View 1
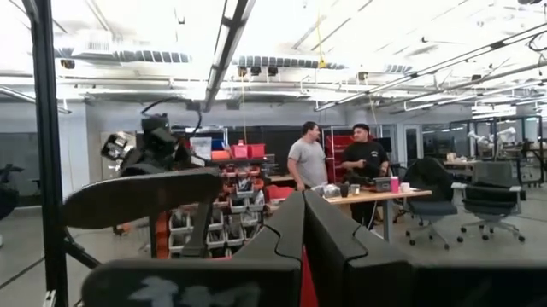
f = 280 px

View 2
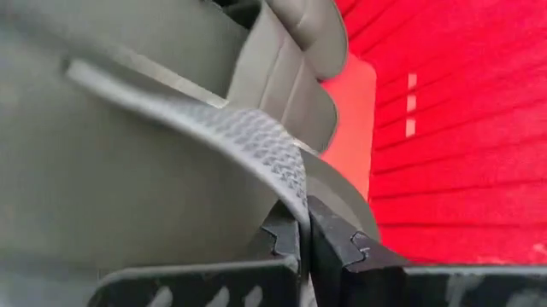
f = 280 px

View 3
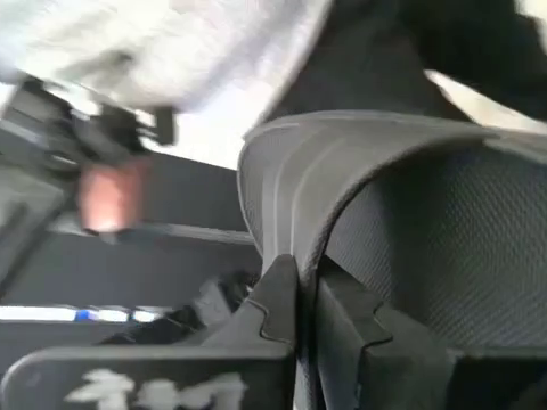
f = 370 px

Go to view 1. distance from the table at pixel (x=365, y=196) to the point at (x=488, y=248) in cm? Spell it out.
one hundred seventy-three centimetres
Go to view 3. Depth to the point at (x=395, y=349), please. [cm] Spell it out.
five centimetres
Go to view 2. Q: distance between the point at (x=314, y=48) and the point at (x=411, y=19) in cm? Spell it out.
fourteen centimetres
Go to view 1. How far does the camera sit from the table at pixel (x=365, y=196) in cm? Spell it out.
two hundred eighty centimetres
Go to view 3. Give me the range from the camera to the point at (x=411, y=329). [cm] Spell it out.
six centimetres
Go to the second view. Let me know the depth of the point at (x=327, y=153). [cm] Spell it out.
thirty-two centimetres
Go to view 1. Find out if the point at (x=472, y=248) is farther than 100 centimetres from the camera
yes
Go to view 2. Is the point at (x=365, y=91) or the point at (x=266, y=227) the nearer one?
the point at (x=266, y=227)
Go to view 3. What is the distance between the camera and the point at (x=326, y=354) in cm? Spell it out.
eight centimetres
